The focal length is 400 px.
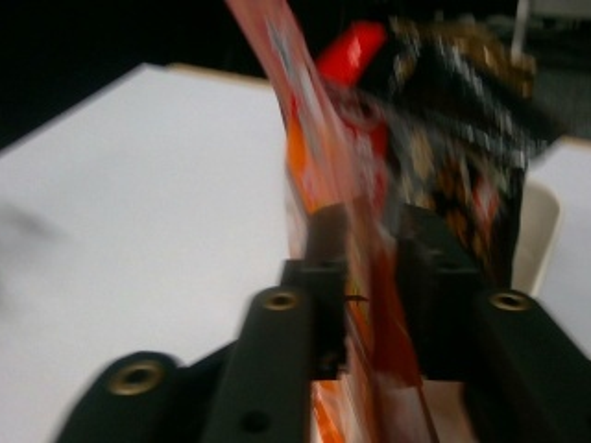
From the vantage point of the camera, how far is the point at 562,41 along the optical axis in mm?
1682

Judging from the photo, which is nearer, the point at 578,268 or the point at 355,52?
the point at 355,52

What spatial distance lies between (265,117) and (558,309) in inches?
16.80

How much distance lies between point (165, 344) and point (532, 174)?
375 mm

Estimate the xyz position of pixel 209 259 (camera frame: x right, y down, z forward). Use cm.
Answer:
(-8.3, 3.7, 40.3)

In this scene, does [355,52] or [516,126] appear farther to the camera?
[355,52]

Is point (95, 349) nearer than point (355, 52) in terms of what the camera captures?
No

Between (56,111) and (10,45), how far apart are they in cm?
20.0

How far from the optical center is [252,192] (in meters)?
0.46

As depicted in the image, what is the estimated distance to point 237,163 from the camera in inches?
19.87

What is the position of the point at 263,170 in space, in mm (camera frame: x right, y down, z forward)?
(-37, -60, 483)

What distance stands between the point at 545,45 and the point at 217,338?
1997 mm

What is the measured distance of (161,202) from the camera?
487mm

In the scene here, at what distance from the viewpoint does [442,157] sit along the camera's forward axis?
192mm

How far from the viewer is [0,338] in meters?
0.40

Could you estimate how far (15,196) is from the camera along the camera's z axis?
569mm

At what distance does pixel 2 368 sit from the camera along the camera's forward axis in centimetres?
37.3
